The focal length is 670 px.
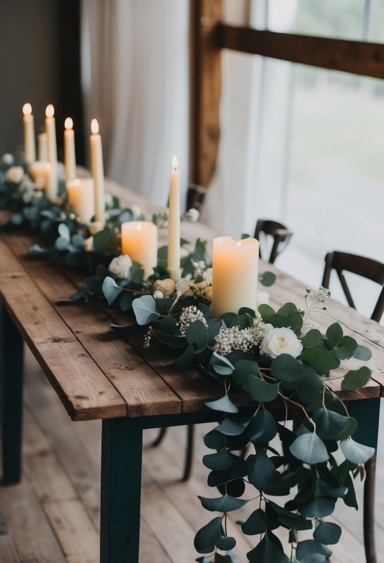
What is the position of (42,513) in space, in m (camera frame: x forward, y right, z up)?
(2.08, -0.46, -0.72)

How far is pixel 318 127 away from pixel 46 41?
2.17 m

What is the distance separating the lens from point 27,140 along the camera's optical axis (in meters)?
2.56

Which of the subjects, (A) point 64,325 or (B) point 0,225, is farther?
(B) point 0,225

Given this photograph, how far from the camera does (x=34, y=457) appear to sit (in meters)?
2.40

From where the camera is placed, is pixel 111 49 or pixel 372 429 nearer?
pixel 372 429

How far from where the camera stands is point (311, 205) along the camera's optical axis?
373cm

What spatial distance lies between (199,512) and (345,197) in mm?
1943

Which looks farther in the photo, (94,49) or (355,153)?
(94,49)

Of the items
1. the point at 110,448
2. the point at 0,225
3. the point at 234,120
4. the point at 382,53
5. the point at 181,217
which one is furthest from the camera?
the point at 234,120

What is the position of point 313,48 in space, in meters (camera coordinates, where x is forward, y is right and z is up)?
(3.13, 0.57, 1.09)

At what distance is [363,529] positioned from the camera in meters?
1.90

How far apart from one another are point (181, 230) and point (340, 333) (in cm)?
112

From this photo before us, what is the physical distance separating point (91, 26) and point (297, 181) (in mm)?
1833

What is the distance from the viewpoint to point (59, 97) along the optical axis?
15.8 ft

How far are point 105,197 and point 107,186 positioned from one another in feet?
2.49

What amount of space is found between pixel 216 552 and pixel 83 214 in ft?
3.68

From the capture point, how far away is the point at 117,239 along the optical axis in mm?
1707

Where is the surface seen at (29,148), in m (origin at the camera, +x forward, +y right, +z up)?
(2.56, -0.62, 0.51)

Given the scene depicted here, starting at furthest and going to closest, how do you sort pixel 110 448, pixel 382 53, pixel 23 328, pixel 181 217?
pixel 382 53 > pixel 181 217 > pixel 23 328 > pixel 110 448

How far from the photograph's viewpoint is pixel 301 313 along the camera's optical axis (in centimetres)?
125

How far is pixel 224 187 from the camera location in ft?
13.4

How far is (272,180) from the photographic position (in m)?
4.02
